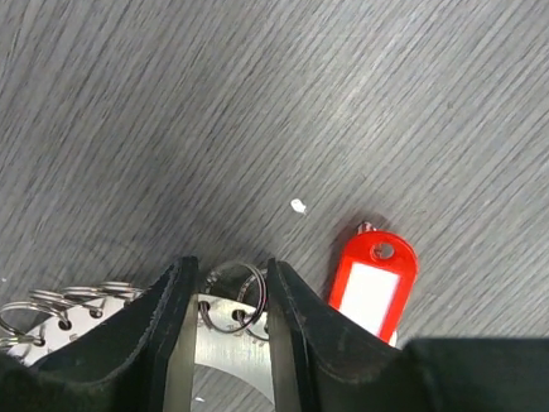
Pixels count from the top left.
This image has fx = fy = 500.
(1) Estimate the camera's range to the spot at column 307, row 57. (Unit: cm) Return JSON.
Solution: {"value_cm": 13.5}
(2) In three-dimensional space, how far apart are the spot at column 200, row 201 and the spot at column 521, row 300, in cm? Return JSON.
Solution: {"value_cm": 11.2}
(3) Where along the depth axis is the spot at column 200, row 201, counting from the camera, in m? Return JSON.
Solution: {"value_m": 0.148}
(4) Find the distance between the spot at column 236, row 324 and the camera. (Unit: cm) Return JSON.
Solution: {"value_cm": 16.2}
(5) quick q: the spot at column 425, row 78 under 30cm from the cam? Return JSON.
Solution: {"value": true}
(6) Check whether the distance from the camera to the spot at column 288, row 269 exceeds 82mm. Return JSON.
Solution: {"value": true}
